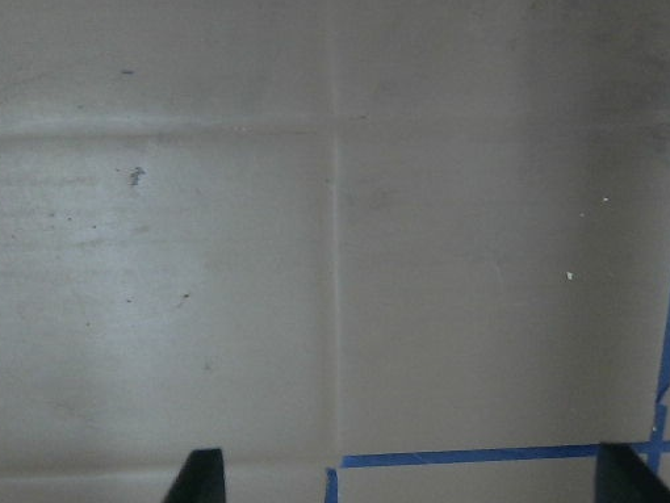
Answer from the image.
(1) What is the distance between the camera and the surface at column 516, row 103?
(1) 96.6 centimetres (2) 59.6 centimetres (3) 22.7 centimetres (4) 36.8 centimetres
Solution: 4
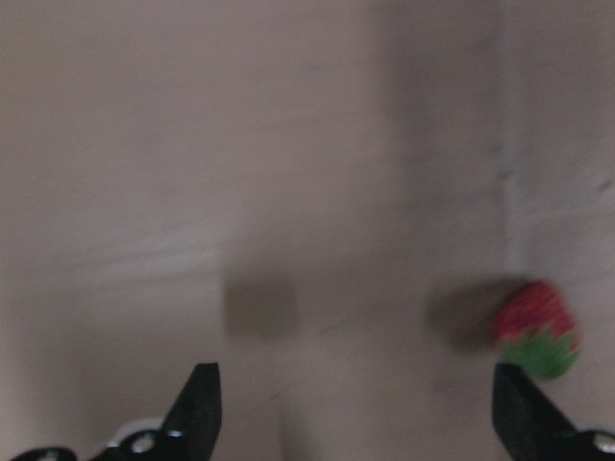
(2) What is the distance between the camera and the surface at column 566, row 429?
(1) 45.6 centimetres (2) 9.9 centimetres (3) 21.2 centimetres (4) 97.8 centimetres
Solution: 2
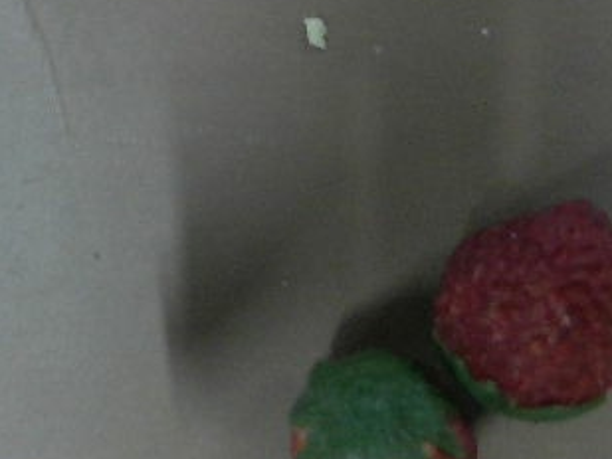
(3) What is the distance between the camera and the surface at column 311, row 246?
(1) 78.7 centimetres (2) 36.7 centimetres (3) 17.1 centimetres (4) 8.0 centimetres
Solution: 3
